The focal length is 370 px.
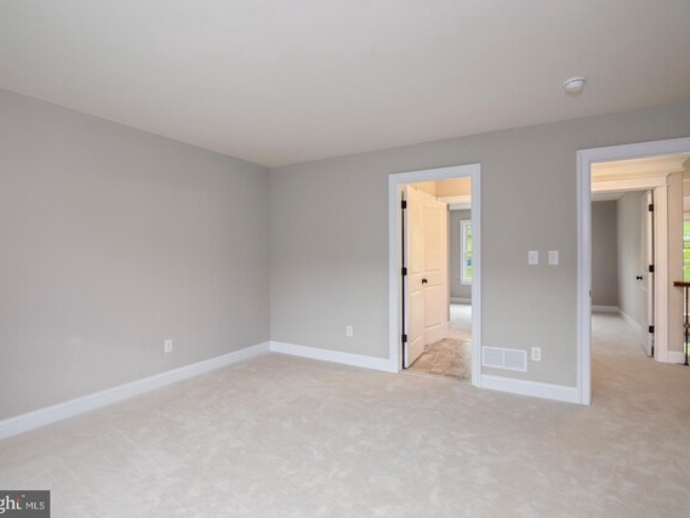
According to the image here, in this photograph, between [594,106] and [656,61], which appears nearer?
[656,61]

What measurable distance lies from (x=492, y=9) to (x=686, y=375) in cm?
416

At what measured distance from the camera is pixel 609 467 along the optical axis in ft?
6.86

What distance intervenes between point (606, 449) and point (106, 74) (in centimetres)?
397

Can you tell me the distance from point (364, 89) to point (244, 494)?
2.57 metres

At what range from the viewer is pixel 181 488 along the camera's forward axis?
1986mm

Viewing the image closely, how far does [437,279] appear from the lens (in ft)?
16.5

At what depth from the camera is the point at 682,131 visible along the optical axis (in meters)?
2.71

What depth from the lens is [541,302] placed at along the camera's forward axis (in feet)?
10.6

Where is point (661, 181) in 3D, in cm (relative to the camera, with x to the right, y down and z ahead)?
(377, -92, 426)

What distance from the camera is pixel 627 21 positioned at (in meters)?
1.78

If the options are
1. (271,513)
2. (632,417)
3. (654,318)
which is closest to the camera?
(271,513)

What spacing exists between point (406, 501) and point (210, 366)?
9.20ft

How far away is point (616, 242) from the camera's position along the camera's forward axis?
7.66 metres

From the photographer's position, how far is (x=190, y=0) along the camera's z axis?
168 cm

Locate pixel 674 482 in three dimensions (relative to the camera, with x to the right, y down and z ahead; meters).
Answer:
(1.79, 1.21, 1.94)

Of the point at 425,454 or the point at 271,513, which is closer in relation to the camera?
the point at 271,513

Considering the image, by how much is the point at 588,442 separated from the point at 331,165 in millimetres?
3507

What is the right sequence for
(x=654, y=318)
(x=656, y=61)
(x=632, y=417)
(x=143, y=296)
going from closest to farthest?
(x=656, y=61)
(x=632, y=417)
(x=143, y=296)
(x=654, y=318)

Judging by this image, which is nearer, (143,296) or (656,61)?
(656,61)

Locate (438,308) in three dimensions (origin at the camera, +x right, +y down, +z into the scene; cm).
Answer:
(133, 70, 516)

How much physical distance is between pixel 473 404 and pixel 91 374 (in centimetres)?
316

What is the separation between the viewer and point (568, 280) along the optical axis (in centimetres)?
311
